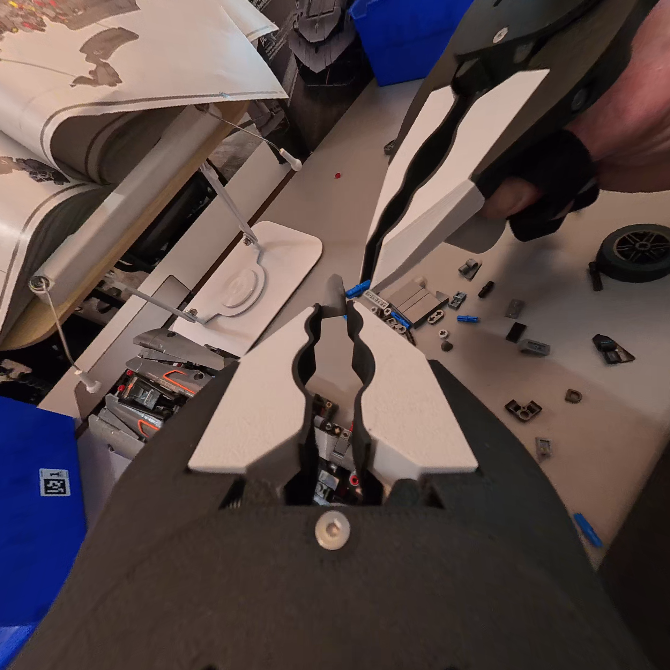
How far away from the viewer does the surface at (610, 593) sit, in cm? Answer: 14 cm
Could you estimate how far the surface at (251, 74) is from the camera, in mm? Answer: 247 mm
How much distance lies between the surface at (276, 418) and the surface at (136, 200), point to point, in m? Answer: 0.25 m
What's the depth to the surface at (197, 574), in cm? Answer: 4 cm
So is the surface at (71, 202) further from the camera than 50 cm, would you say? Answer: no
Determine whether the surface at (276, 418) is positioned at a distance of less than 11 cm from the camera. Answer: yes
